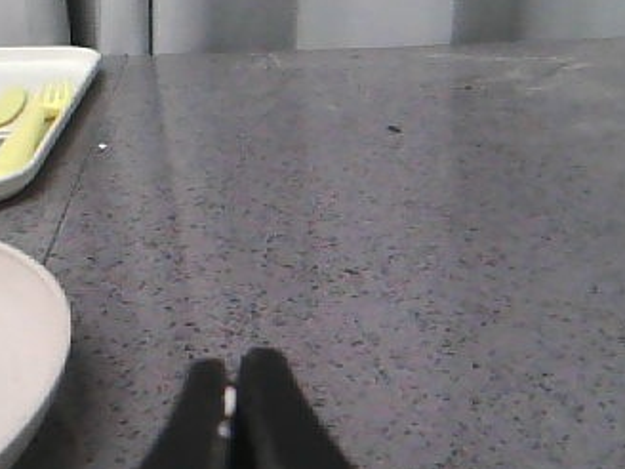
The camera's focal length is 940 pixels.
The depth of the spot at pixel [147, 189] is 0.455 m.
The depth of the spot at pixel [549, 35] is 0.744 m.
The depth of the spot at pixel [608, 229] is 0.417 m.
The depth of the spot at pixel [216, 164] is 0.485 m.
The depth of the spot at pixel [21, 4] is 0.675 m.
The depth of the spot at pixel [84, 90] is 0.574 m.
